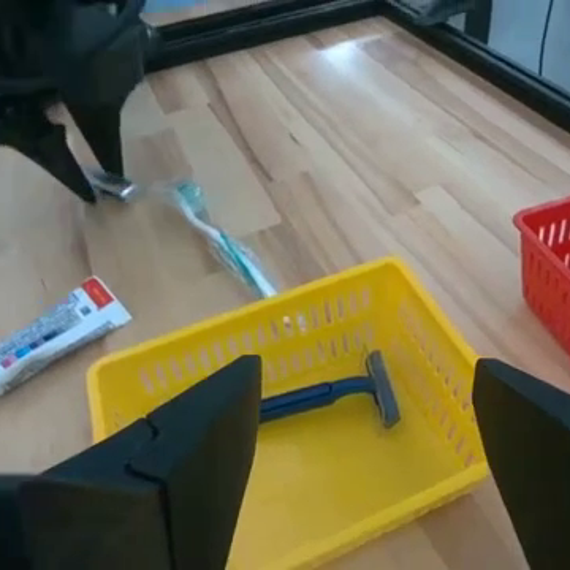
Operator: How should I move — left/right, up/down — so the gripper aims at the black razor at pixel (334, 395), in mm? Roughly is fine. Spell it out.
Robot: Nine millimetres to the left / eighty-two millimetres down.
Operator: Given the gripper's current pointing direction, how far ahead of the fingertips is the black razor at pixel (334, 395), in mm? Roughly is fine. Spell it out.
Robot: One hundred twenty-one millimetres.
